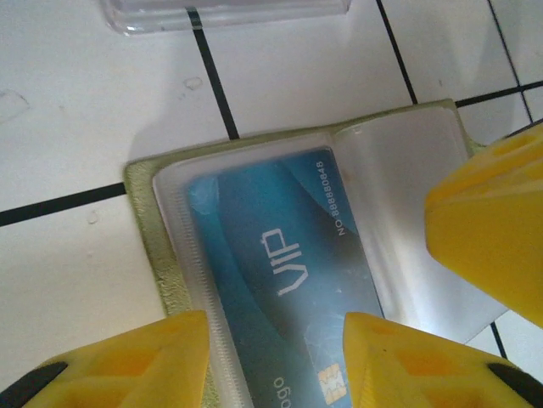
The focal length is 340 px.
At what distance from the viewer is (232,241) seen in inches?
4.02

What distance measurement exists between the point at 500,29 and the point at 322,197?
0.631 feet

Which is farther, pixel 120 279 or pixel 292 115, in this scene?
pixel 292 115

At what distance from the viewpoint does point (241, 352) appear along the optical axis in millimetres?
98

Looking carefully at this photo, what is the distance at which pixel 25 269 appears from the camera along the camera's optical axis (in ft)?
0.292

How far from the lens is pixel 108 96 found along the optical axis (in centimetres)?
10.5

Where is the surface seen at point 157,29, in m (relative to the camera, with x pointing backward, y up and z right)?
(-0.114, 0.060, -0.039)

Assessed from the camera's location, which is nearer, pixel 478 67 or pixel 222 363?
pixel 222 363

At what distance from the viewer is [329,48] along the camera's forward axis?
0.147 m

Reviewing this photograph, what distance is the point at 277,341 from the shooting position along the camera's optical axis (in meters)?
0.103

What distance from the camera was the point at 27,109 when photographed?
0.312 ft

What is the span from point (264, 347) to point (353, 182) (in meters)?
0.067

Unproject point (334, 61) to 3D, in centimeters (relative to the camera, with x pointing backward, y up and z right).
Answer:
(-14.7, 6.4, 2.9)

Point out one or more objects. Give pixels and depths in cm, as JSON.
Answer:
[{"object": "blue credit card", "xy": [280, 272], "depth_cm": 10.6}]

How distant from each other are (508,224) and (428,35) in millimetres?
152

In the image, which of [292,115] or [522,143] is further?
[292,115]

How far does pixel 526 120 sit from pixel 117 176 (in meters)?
0.237

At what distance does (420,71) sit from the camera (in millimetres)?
172
